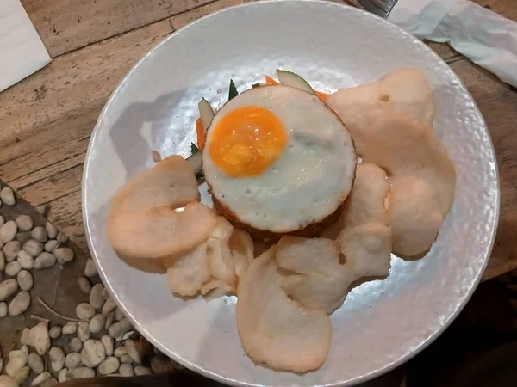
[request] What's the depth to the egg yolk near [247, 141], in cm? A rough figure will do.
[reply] 53 centimeters
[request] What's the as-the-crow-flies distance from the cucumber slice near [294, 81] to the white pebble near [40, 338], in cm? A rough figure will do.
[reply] 29 centimeters
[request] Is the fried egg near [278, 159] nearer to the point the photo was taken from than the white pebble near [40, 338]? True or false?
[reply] true
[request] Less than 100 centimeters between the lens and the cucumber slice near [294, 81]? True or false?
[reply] true
